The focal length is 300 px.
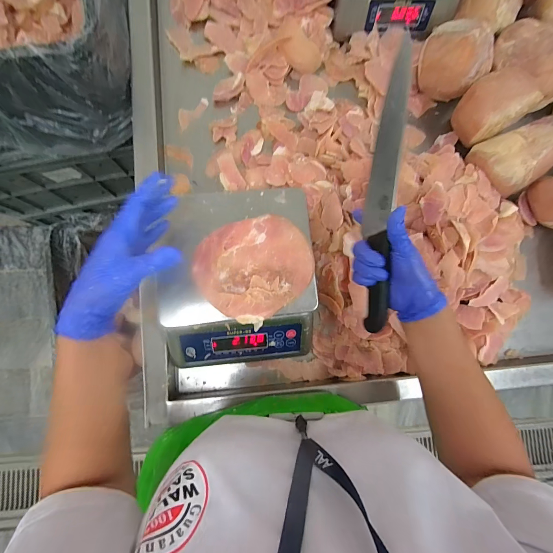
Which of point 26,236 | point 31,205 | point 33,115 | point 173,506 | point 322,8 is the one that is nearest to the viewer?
point 173,506

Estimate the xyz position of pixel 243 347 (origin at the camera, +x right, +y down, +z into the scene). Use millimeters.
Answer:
(-52, 112, 473)

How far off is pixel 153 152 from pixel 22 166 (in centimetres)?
33.8

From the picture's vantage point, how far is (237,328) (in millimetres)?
450

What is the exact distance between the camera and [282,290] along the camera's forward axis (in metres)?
0.364

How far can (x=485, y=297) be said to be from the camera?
504 mm

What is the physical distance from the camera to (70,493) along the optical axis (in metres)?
0.283

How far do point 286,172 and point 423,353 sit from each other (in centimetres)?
35.0

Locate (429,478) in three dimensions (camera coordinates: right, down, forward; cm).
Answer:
(12.2, 16.0, 23.9)

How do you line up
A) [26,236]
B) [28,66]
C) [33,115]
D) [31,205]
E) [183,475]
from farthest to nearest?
1. [26,236]
2. [31,205]
3. [33,115]
4. [28,66]
5. [183,475]

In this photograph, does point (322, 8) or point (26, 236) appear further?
point (26, 236)

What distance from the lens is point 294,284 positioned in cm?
36.1

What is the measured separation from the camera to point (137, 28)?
52.1 centimetres

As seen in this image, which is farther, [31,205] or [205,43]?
[31,205]

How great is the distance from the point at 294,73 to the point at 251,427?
61.1 cm

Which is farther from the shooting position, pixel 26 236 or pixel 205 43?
pixel 26 236

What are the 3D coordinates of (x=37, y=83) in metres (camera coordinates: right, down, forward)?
(-0.345, -0.279, 0.435)

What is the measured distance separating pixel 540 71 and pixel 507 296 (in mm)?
410

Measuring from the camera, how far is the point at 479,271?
20.28 inches

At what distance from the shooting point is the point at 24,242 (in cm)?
128.4

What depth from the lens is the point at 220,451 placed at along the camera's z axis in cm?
26.4

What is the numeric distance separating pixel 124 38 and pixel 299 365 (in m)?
0.614

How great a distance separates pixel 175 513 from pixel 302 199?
379mm
